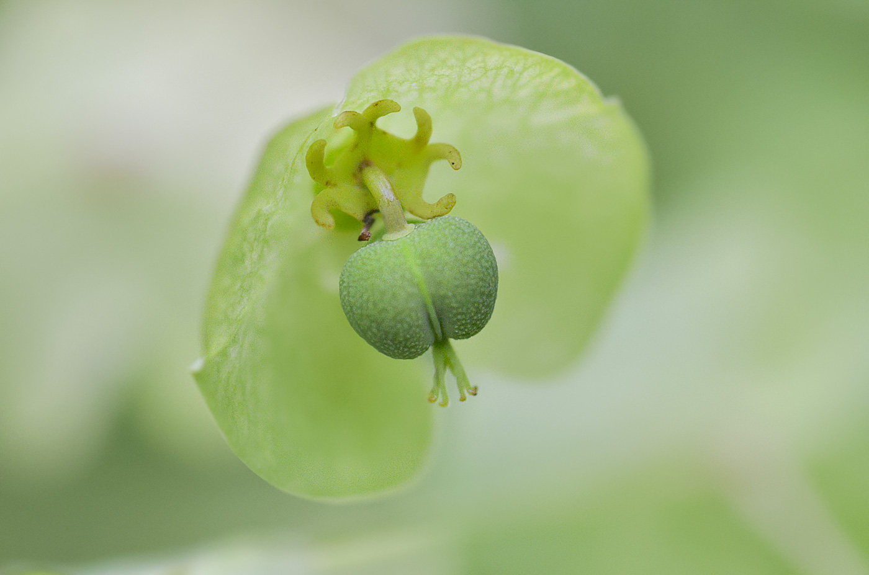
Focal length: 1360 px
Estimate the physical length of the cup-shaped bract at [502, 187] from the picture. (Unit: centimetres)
1.5
